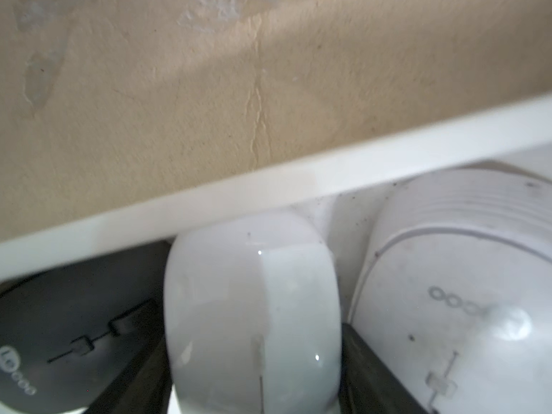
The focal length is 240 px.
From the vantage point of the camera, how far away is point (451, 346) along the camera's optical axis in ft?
0.244

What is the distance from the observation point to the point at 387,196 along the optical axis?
9.6 centimetres

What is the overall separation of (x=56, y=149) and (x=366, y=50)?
12.4 cm

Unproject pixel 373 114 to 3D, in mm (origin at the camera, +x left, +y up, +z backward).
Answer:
(-35, 32, -90)

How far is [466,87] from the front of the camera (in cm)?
8.8

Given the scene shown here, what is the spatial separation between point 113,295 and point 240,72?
0.087 meters

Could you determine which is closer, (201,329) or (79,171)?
(201,329)

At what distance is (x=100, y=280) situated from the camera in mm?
80

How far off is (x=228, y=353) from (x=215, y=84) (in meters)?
0.084

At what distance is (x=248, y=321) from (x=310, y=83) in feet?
0.254

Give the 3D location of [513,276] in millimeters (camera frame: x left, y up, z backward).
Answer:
(-64, -18, -71)

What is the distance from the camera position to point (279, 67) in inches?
3.36

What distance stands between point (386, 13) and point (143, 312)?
0.415 feet

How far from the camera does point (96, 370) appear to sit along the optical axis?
8.0 centimetres

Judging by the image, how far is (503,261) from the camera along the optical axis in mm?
72

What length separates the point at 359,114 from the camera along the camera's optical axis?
0.089 metres

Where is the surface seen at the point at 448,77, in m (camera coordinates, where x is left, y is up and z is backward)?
(-0.060, 0.042, -0.087)

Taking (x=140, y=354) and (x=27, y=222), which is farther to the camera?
(x=27, y=222)

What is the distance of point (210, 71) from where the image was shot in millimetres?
85

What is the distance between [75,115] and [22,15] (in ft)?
0.120
